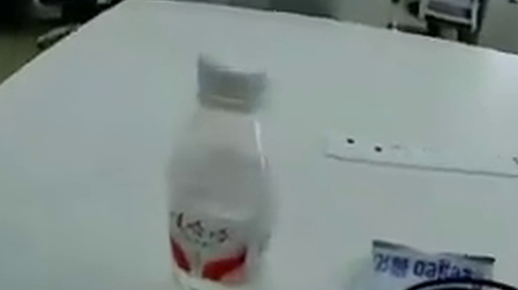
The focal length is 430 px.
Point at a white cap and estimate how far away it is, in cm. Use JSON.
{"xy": [228, 87], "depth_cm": 17.0}
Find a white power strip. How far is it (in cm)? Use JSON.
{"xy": [343, 148], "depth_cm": 47.4}
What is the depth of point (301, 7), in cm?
106.2
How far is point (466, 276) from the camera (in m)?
0.274
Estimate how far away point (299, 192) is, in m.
0.390
